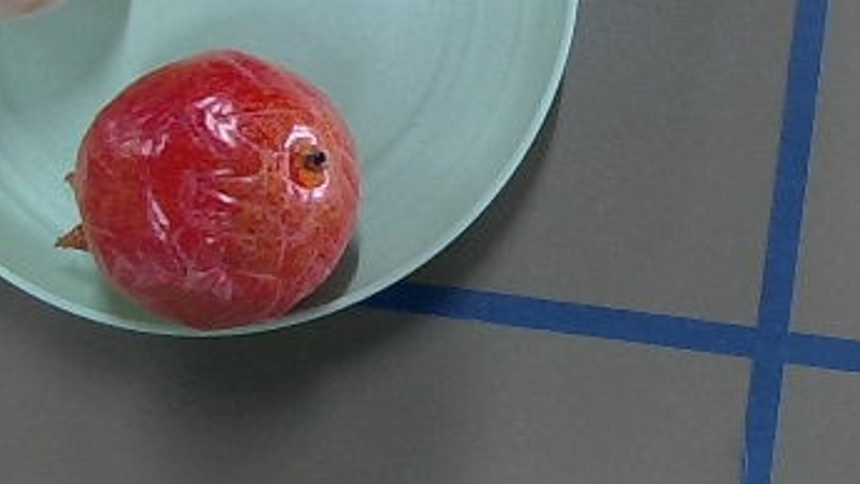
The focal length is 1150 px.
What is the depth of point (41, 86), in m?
0.382
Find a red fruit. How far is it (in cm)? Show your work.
Pixel: (215, 183)
Edges: (91, 125), (343, 251)
Span in the image = sqrt((343 - 91)^2 + (251 - 125)^2) = 282 px
Real span ≈ 7.7 cm
Distance from the camera = focal length * real span / span in the image = 1150 * 7.7 / 282 = 31.4 cm
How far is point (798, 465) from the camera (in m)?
0.372
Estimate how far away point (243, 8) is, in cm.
38.3
